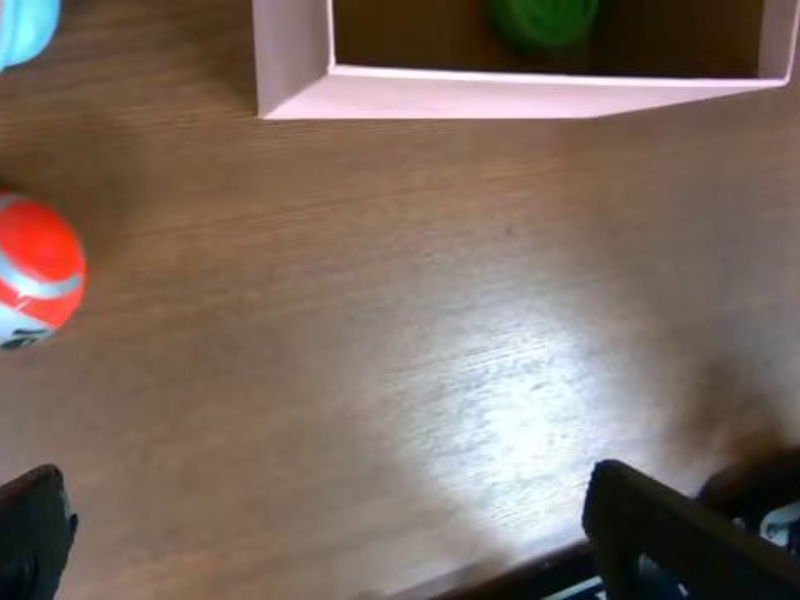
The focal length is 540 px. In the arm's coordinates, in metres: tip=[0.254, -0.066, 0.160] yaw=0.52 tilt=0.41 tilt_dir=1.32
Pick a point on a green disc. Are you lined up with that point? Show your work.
Green disc: pixel (540, 25)
Where the gripper would land: (226, 312)
Offset right in the image: about 0.146 m
Offset up in the image: about 0.136 m
Image right, in the arm's axes = (cos(yaw), sin(yaw)) = (cos(0.52), sin(0.52)) = (0.868, 0.497)
Image up, in the arm's axes = (-sin(yaw), cos(yaw)) = (-0.497, 0.868)
Move = offset right * image right + offset up * image up = 0.146 * (0.868, 0.497) + 0.136 * (-0.497, 0.868) = (0.059, 0.191) m
Target = tip + move = (0.254, -0.066) + (0.059, 0.191) = (0.313, 0.125) m
Distance to move = sqrt(0.059^2 + 0.191^2) = 0.200 m
Lined up (within 0.02 m)? 0.200 >= 0.02, so no
